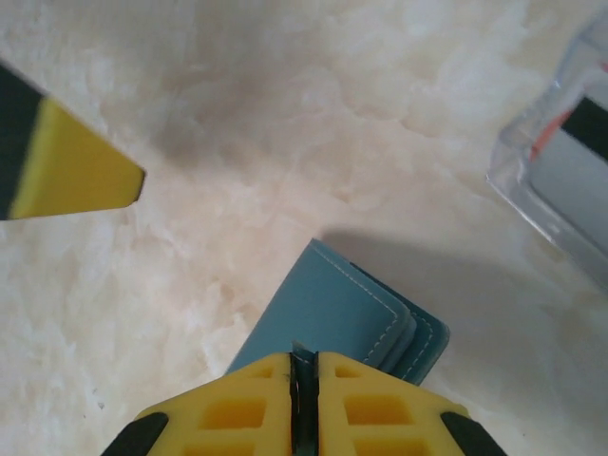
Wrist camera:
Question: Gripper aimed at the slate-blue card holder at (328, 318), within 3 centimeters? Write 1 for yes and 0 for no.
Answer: 1

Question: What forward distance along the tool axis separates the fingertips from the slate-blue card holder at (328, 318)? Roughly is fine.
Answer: 4 centimeters.

